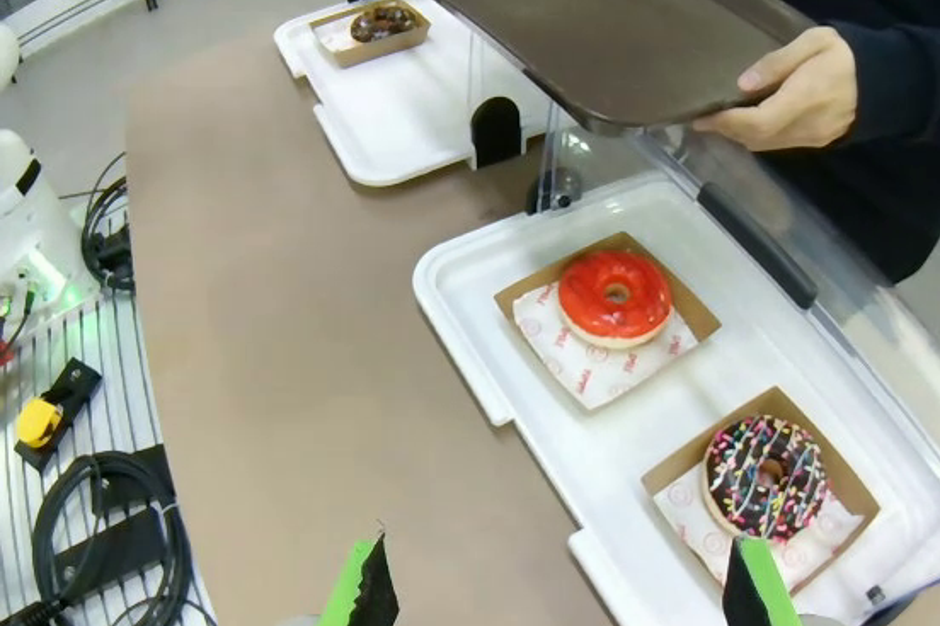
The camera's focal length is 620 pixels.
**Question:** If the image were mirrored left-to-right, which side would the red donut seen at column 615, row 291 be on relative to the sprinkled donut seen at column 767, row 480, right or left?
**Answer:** Right.

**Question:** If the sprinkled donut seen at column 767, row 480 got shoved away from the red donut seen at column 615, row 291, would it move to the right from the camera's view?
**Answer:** Yes.

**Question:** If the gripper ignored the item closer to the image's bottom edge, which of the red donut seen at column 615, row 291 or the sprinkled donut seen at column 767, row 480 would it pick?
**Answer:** The red donut.

